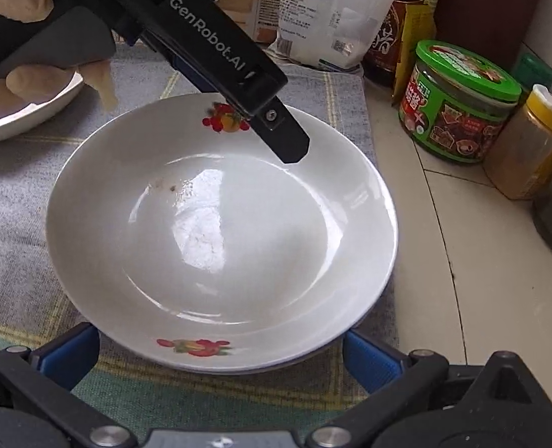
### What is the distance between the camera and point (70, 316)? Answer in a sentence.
The z-distance from the camera to point (70, 316) is 0.170 m.

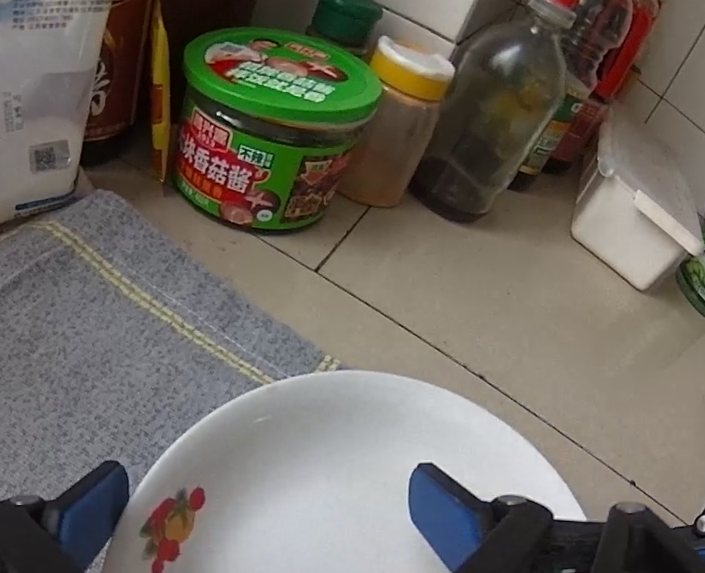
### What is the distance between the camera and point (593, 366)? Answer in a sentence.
The z-distance from the camera to point (593, 366) is 0.331 m.

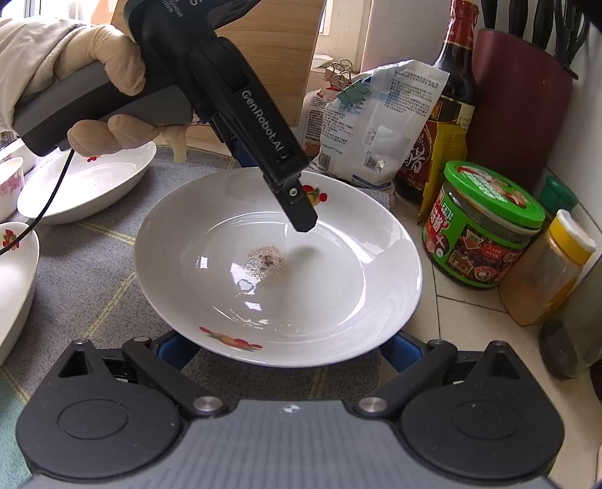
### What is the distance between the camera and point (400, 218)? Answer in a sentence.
The z-distance from the camera to point (400, 218) is 0.277 m.

